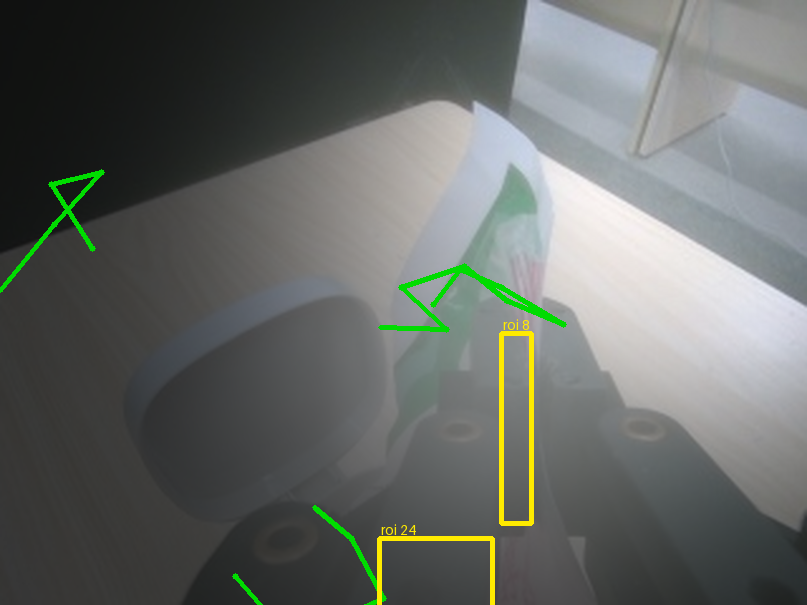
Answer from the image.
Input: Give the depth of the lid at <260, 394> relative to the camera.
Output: 0.16 metres
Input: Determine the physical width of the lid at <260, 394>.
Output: 0.07 metres
